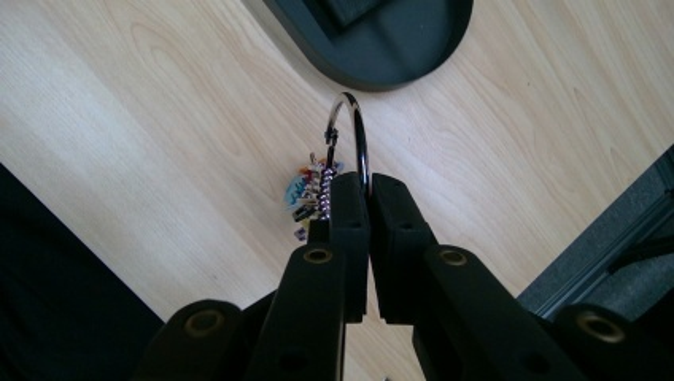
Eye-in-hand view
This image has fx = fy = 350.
- the spot at (541, 46)-the spot at (457, 334) closer to camera: the spot at (457, 334)
- the spot at (472, 215) observed depth: 32.9 cm
- the spot at (126, 161) depth: 26.8 cm
- the spot at (236, 48) camera distance: 27.8 cm
- range the spot at (541, 46) to the spot at (431, 29): 11.6 cm
- the spot at (431, 29) camera distance: 30.6 cm
- camera range to the spot at (417, 40): 30.4 cm
